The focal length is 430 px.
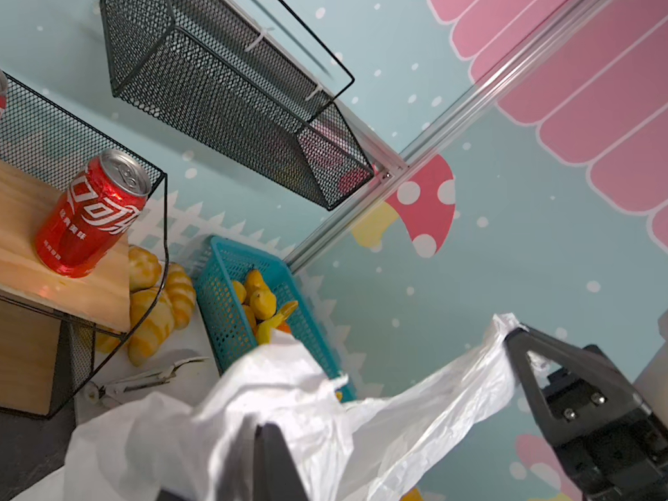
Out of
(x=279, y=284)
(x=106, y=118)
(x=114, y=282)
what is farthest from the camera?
(x=279, y=284)

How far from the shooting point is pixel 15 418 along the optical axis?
41.7 centimetres

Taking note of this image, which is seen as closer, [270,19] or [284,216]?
[270,19]

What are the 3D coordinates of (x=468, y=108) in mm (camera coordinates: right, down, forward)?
(246, -262, 895)

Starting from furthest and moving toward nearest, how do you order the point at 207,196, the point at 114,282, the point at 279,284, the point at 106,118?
the point at 279,284, the point at 207,196, the point at 106,118, the point at 114,282

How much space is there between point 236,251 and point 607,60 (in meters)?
0.710

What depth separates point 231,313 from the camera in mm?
746

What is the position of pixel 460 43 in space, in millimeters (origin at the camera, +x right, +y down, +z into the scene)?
(208, -337, 786)

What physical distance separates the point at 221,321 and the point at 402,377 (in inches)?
13.87

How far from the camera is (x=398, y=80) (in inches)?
30.42

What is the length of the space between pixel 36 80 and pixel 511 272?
2.558ft

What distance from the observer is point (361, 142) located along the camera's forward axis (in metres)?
0.796

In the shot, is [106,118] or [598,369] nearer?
[598,369]

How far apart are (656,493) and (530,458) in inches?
16.71

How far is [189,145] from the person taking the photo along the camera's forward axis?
2.065 ft

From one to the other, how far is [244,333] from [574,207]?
0.568 meters

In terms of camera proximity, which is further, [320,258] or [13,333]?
[320,258]

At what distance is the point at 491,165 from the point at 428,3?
12.33 inches

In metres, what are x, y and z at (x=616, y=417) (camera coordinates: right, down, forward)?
(0.183, 0.103, 0.363)

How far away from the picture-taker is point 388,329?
0.907 meters

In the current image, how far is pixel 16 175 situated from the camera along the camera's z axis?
1.269 ft

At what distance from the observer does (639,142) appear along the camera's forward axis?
2.566 feet

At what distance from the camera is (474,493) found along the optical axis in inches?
31.27
